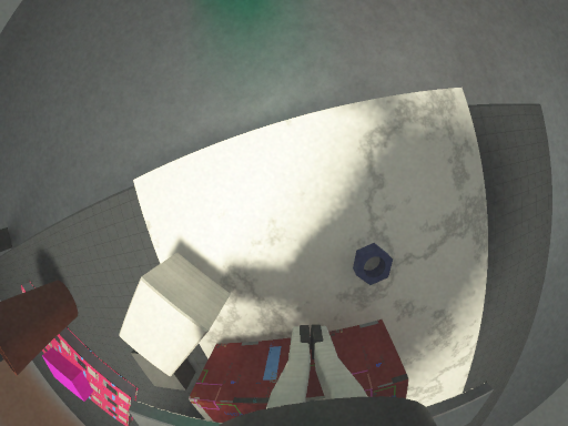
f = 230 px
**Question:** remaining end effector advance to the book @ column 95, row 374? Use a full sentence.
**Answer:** The fingertips would draw even with the book @ column 95, row 374 after a forward move of 0.022 m.

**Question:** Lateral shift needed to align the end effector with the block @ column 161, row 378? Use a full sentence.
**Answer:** Taken left-right from the claw, the block @ column 161, row 378 is located 0.114 m to the left.

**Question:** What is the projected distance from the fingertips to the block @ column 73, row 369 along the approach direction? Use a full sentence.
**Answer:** Looking down the gripper's axis, the fingertips are behind the block @ column 73, row 369 by 0.018 m.

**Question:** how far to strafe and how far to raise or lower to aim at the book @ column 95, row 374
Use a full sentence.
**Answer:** To aim the arm at the book @ column 95, row 374, jog it 0.237 m to the left and 0.128 m down.

